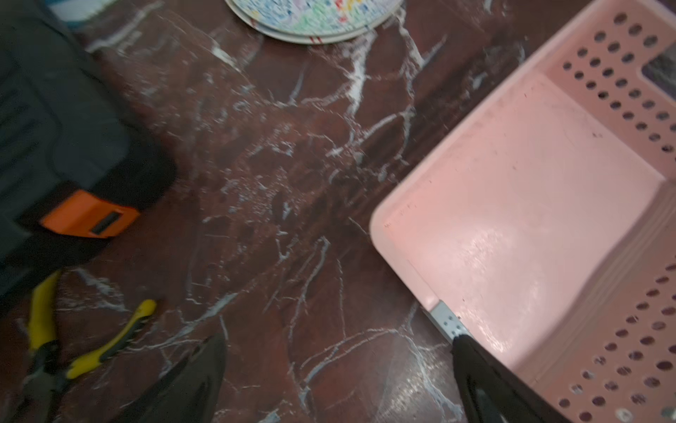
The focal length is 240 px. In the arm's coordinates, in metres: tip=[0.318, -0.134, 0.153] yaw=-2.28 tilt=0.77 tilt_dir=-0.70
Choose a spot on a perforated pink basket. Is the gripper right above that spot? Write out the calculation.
Perforated pink basket: pixel (524, 232)
Going straight down, the gripper lands at: (338, 313)
Gap right in the picture: about 0.184 m
Gap up in the picture: about 0.068 m
Picture right, in the arm's axes = (cos(yaw), sin(yaw)) = (cos(-2.28), sin(-2.28)) = (-0.651, -0.759)
Picture up, in the arm's axes = (-sin(yaw), cos(yaw)) = (0.759, -0.651)
Move = gap right * picture right + gap up * picture up = 0.184 * (-0.651, -0.759) + 0.068 * (0.759, -0.651) = (-0.068, -0.184) m
New position = tip + move = (0.318, -0.134) + (-0.068, -0.184) = (0.250, -0.318) m
Distance to move = sqrt((-0.068)^2 + (-0.184)^2) = 0.196 m
Lined up (within 0.02 m)? 0.196 >= 0.02, so no
